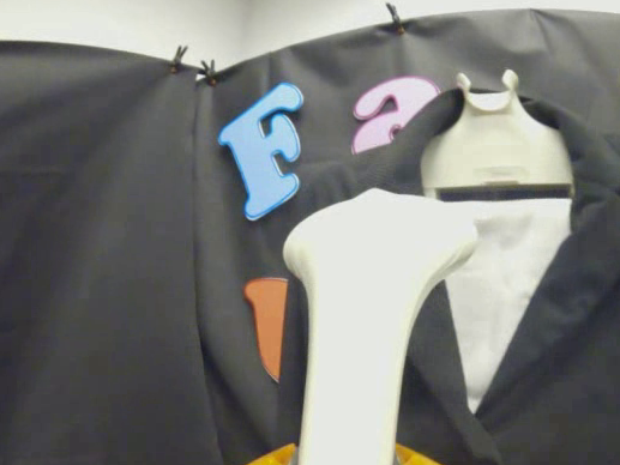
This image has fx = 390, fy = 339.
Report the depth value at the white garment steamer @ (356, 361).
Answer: 12.0 cm.
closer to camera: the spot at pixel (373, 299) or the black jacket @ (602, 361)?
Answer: The spot at pixel (373, 299).
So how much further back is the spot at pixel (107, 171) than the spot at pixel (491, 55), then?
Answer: 13.7 cm.
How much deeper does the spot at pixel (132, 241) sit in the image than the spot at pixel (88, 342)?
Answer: 13.3 cm.
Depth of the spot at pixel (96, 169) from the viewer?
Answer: 79.5 cm.
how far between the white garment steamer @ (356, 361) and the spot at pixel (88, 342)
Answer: 81.2 cm.
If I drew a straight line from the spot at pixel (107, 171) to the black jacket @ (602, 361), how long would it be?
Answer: 96.7 cm.
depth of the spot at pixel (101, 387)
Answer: 71.1 cm.
